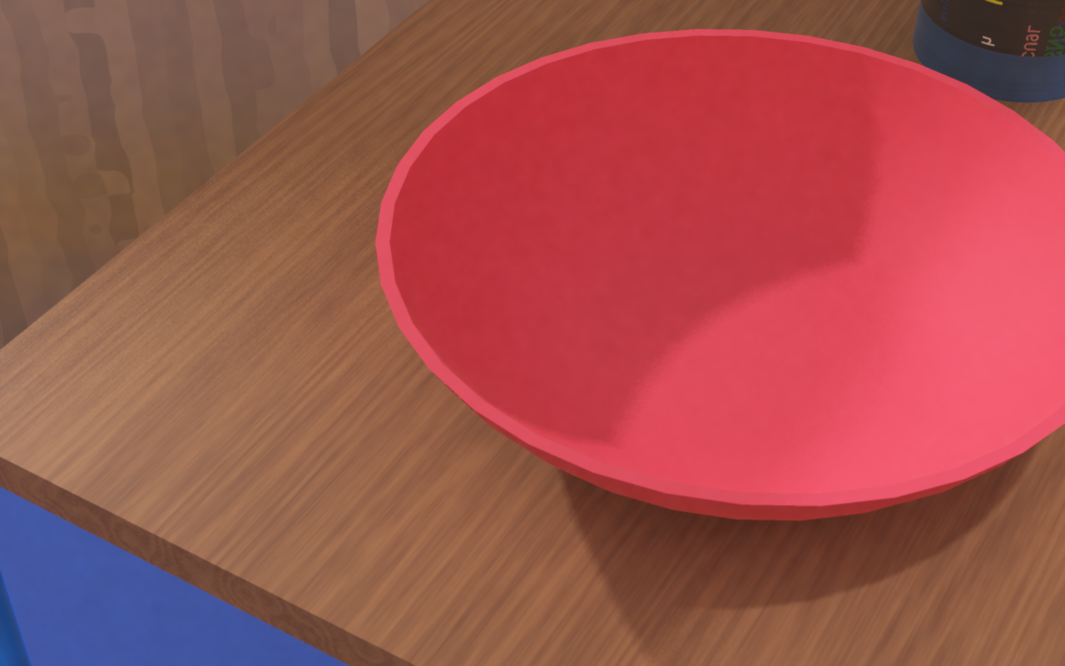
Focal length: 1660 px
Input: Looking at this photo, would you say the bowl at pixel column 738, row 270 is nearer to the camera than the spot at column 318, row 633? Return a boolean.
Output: False
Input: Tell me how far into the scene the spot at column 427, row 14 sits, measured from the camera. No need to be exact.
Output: 495 mm.
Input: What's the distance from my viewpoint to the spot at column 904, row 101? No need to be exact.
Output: 408 mm.
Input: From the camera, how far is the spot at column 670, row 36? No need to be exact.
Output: 417 mm.
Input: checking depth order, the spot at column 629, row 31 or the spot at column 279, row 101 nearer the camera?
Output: The spot at column 629, row 31.
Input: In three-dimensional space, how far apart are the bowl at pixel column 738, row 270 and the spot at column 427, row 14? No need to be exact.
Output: 148 mm.
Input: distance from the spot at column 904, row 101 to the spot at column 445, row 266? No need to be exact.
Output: 123 mm.
